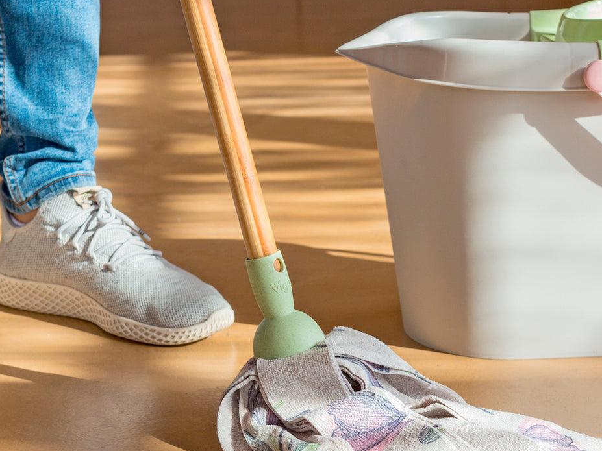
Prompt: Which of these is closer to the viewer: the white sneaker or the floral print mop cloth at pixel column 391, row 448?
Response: the floral print mop cloth

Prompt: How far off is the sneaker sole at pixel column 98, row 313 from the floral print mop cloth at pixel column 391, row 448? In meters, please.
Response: 0.40 metres

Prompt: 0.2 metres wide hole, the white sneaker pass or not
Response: yes

